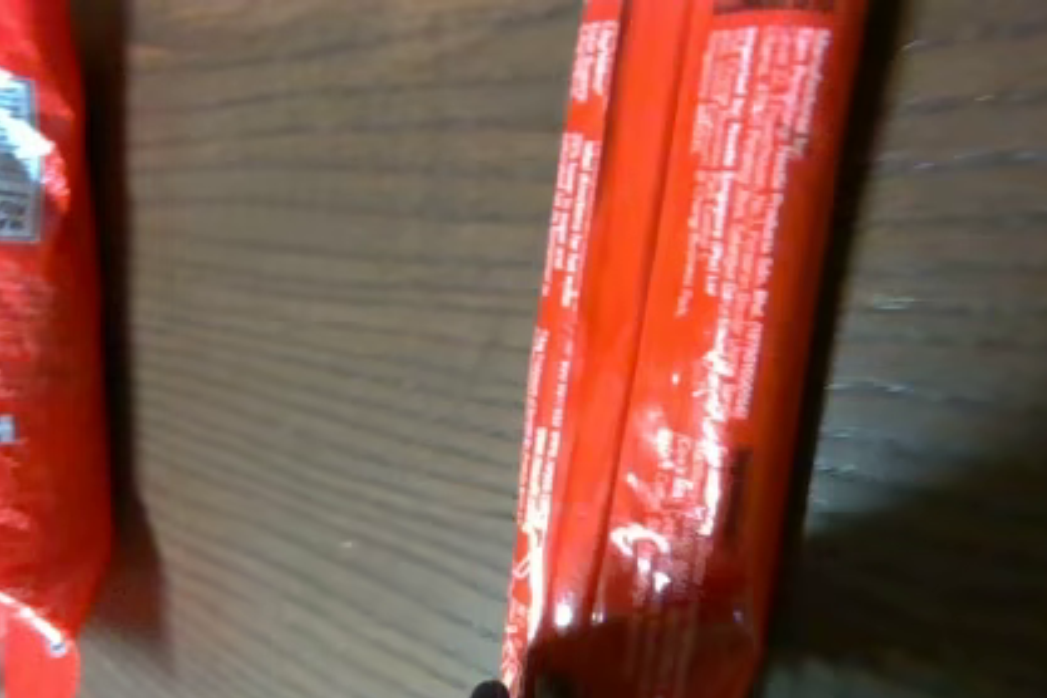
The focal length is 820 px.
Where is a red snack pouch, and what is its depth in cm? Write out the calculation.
Location: (676, 322)
Edges: (529, 391), (795, 432)
Apparent size = sqrt((795 - 529)^2 + (432 - 391)^2) = 269 px
Physical size: about 2.8 cm
Distance from the camera = focal length * physical size / apparent size = 820 * 2.8 / 269 = 8.5 cm
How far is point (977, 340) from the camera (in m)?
0.073
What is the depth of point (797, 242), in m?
0.074
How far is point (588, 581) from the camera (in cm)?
8.9
